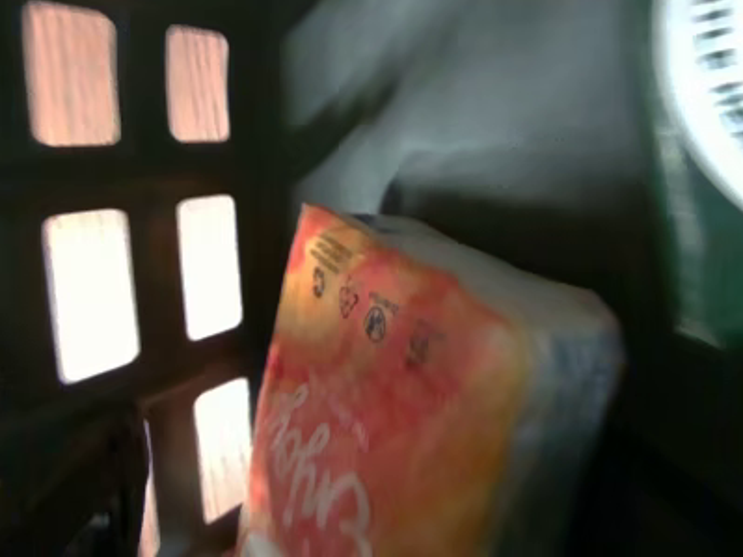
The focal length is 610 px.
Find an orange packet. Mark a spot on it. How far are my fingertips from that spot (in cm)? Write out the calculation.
Where the fingertips would meet: pixel (337, 437), depth: about 9.5 cm
Orange packet: pixel (395, 390), depth: about 7.7 cm
Forward = object depth - fingertip depth = 7.7 - 9.5 = -1.8 cm
Right of the fingertips: about 0.8 cm
Down from the fingertips: about -1.2 cm
Total distance = sqrt(forward^2 + right^2 + down^2) = sqrt((-1.8)^2 + 0.8^2 + (-1.2)^2) = 2.3 cm
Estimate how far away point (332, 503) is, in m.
0.08
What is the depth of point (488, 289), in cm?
7.6
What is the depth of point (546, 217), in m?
0.09
